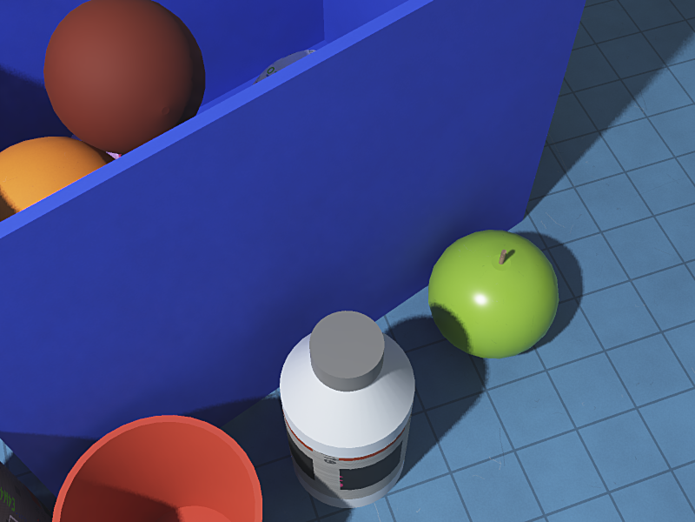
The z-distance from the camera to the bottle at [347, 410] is 356 millimetres.
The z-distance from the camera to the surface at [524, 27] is 367 millimetres.
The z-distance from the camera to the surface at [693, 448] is 452 millimetres.
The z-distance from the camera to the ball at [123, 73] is 340 millimetres.
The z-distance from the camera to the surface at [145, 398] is 385 millimetres.
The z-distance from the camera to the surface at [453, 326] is 446 millimetres.
